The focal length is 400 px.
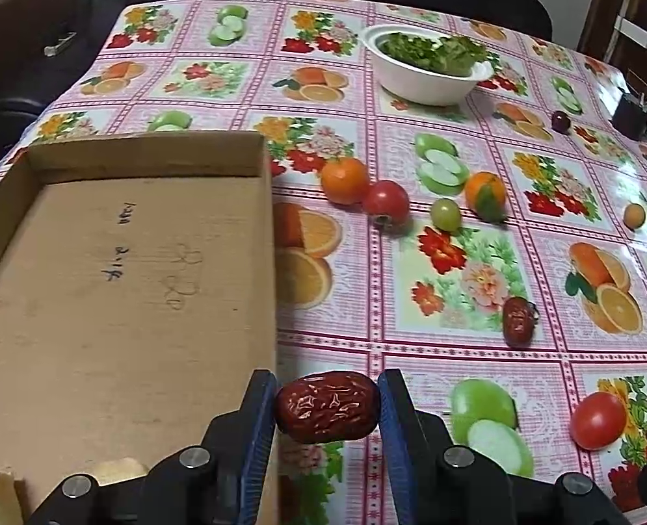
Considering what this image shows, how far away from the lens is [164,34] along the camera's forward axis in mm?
444

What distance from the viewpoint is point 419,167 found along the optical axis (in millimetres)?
326

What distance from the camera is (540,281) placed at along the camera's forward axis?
0.255 m

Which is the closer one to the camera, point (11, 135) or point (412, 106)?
point (412, 106)

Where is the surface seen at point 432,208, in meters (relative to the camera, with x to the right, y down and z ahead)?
(0.077, -0.039, 0.275)

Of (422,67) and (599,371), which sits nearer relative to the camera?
(599,371)

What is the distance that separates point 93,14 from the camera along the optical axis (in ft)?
3.821

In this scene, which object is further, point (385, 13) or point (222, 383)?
point (385, 13)

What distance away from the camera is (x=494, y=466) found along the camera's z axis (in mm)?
71

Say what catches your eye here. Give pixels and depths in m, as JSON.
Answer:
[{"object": "green grape", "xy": [445, 213], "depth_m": 0.270}, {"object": "cardboard tray", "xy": [84, 307], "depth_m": 0.204}, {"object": "wrinkled red date", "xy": [326, 408], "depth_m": 0.106}]

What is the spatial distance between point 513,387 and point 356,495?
0.107 metres

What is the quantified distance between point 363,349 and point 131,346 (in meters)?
0.124

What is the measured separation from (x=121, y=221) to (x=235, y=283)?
101 millimetres

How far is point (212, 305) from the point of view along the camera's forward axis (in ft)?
0.707

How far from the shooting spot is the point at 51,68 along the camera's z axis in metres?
1.038

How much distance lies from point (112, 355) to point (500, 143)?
382 mm

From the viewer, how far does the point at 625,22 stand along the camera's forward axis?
2.979ft

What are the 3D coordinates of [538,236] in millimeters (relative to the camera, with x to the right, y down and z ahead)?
(171, -22, 286)
